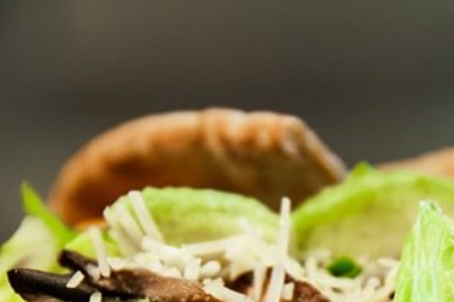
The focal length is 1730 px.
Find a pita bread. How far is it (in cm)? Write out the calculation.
Pixel: (196, 160)
Endpoints: (58, 174), (335, 154)
Size in the image = sqrt((335 - 58)**2 + (174 - 154)**2) = 278 px
True size ~ 7.9 cm
Depth = focal length * true size / size in the image = 1730 * 7.9 / 278 = 49.2 cm
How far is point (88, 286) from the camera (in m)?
0.41
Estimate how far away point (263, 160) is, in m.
0.48
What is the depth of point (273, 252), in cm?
42.4
